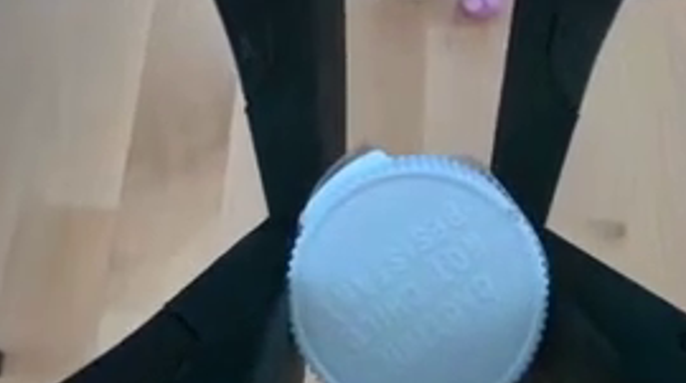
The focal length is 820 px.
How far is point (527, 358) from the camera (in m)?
0.083
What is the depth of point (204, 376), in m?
0.063
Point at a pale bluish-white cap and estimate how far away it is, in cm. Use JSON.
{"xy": [417, 254], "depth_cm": 8.5}
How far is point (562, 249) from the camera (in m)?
0.090
